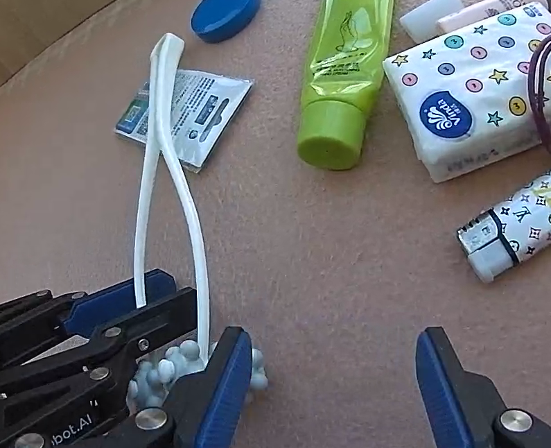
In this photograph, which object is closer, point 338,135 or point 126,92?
point 338,135

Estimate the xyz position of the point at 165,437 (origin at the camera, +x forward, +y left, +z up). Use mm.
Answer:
(74, 22, -41)

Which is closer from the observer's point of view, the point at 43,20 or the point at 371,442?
the point at 371,442

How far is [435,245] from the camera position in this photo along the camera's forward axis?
156 millimetres

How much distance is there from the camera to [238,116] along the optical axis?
9.11 inches

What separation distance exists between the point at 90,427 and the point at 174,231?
0.426 ft

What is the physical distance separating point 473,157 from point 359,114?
0.051m

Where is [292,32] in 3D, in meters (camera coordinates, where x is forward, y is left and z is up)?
(0.234, -0.007, 0.112)

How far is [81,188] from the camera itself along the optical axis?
11.59 inches

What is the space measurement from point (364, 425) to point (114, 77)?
317 millimetres

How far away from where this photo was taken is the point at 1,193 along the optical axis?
38.9cm

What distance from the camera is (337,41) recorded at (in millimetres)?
199

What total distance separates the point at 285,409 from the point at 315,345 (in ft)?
0.099

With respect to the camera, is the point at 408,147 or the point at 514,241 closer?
the point at 514,241

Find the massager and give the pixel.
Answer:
(192,218)

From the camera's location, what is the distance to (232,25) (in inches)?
10.01

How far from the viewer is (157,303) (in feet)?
0.553

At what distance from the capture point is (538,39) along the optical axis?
0.129 meters
